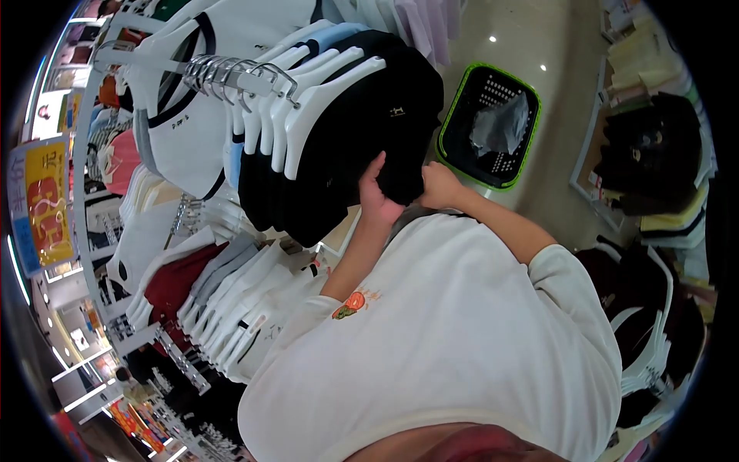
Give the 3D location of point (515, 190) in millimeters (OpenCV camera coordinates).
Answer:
(937, -235, 1206)

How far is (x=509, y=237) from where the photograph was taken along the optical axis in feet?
1.101

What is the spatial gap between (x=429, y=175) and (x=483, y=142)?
887mm

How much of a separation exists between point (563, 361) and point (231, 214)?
79.2cm

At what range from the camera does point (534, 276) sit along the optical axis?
28.7 centimetres

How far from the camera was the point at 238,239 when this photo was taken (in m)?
0.585

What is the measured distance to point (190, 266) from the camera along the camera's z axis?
0.473 metres

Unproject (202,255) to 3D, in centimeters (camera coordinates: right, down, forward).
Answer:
(-40.7, 6.7, 50.3)

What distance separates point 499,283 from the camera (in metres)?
0.238

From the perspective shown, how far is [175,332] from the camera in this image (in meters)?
0.473

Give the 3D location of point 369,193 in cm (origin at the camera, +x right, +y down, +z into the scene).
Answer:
(1.3, -6.0, 40.0)

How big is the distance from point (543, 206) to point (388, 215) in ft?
4.399

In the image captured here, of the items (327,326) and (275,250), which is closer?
(327,326)

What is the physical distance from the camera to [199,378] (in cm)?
36.9

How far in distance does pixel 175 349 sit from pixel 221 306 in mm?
182

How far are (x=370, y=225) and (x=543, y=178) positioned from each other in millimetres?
1232

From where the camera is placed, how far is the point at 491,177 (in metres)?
0.827

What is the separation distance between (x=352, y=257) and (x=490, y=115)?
3.635ft

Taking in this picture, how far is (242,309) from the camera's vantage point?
50.4cm
